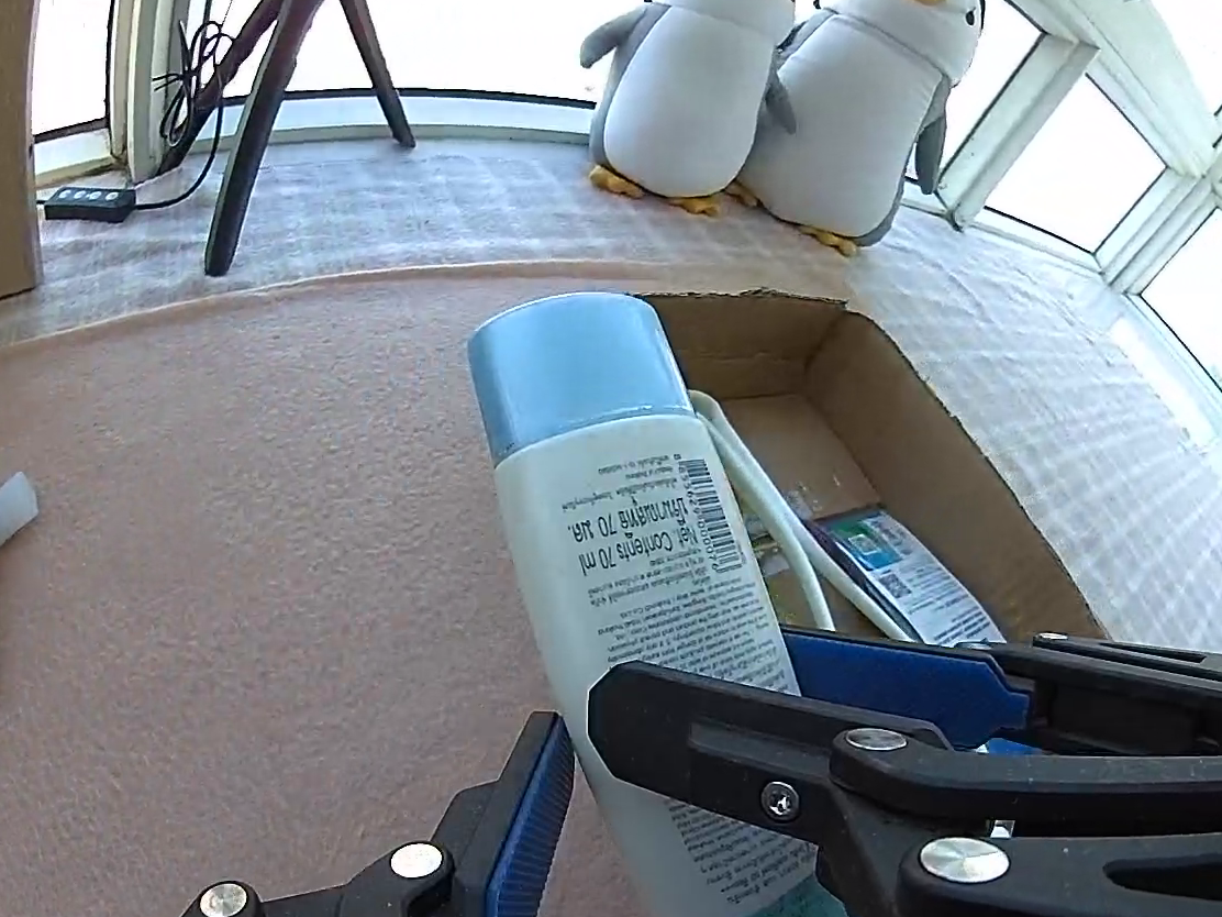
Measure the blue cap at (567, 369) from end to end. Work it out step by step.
Actual size ~ 4.0 cm
Opposite edges: (474, 392), (669, 345)
Size in the image = sqrt((669 - 474)**2 + (392 - 345)**2) = 201 px
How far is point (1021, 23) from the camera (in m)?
0.556
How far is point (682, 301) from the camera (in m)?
0.270
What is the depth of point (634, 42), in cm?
37.4
